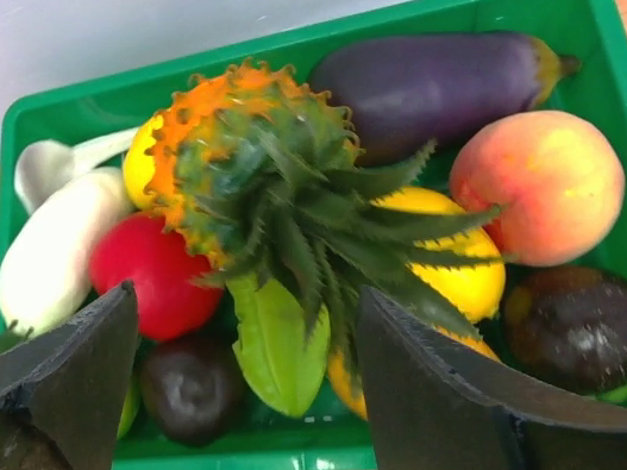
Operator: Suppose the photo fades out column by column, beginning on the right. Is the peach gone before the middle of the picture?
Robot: yes
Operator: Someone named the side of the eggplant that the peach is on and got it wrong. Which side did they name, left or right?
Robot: left
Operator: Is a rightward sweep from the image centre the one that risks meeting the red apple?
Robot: no
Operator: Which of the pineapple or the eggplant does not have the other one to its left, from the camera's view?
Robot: the pineapple
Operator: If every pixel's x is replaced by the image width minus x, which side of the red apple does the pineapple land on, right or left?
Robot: left
